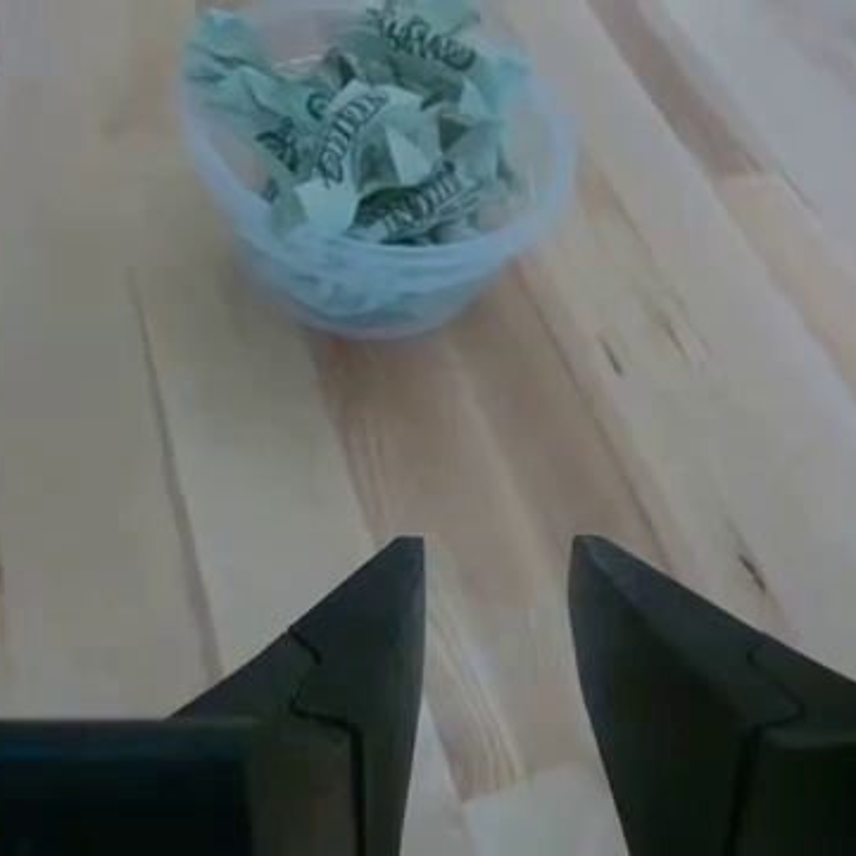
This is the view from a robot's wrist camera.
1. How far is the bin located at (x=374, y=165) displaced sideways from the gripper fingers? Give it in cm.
2.3 centimetres to the left.
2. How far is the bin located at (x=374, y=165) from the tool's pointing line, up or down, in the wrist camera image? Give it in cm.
5.1 centimetres up.
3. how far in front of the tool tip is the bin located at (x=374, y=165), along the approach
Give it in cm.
10.2 centimetres.
